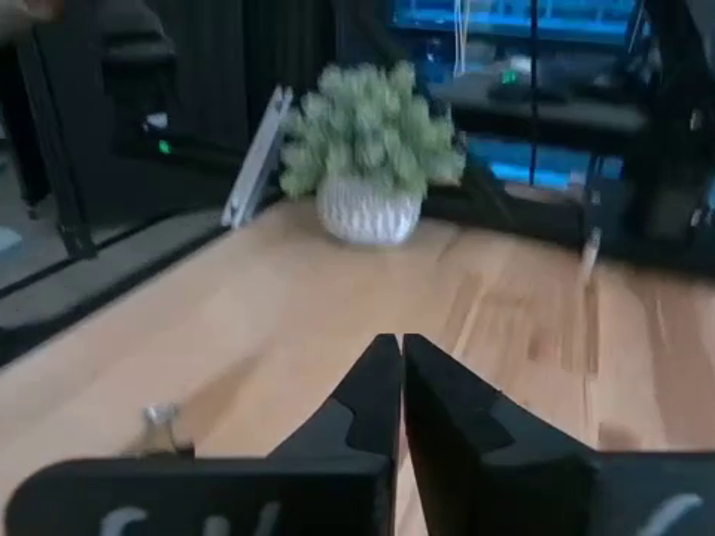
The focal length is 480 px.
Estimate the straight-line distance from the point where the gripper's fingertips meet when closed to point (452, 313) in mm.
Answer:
240

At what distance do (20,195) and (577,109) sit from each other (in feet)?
9.53

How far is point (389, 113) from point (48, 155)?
2.19 m

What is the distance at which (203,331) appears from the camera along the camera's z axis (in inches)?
12.19

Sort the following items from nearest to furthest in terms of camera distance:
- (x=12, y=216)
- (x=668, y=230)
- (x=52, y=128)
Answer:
(x=668, y=230) < (x=52, y=128) < (x=12, y=216)

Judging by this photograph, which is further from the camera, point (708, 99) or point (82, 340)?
point (708, 99)

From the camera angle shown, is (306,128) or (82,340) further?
(306,128)

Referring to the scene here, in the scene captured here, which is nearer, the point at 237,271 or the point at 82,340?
the point at 82,340

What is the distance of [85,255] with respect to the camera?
6.720 feet

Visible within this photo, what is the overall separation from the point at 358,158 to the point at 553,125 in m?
0.45

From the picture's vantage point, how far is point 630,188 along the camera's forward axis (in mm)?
429

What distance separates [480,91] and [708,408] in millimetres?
625

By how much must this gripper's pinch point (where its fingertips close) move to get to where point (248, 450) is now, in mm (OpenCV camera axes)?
(-63, 68, 122)

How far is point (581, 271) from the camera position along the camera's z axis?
0.40 metres

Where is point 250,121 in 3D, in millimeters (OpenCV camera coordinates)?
(-132, -181, 600)

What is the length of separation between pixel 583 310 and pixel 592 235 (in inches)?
3.57

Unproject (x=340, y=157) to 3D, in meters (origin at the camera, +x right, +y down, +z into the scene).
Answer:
(-0.013, -0.082, 0.360)

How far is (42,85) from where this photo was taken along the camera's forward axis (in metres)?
1.93

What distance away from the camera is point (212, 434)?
0.783 feet

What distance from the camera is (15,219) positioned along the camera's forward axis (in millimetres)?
2374

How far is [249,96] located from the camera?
1.832 ft

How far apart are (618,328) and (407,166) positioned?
0.19 m

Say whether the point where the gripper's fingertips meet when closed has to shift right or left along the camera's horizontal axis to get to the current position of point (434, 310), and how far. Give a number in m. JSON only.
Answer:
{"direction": "right", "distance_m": 0.043}

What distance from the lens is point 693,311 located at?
35.5 cm

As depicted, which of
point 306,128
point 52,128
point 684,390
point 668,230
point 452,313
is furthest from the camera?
point 52,128

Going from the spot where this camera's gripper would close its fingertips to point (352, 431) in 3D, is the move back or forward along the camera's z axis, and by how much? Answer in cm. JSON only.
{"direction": "back", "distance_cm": 4.6}

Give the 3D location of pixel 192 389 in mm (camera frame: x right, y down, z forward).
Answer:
(-90, 66, 265)
